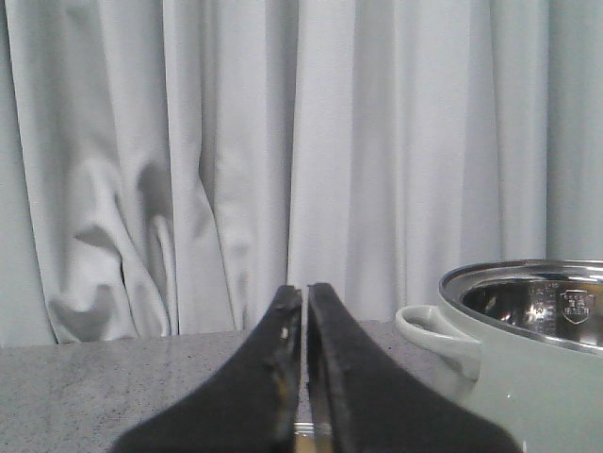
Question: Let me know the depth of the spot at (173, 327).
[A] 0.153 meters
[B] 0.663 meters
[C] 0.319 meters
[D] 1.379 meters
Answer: [B]

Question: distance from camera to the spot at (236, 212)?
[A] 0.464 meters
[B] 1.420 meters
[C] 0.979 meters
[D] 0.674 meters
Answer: [D]

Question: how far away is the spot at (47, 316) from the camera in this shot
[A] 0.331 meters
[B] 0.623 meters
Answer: [B]

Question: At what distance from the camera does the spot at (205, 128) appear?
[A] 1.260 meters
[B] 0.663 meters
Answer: [B]

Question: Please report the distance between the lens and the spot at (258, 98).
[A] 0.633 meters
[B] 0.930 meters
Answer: [A]

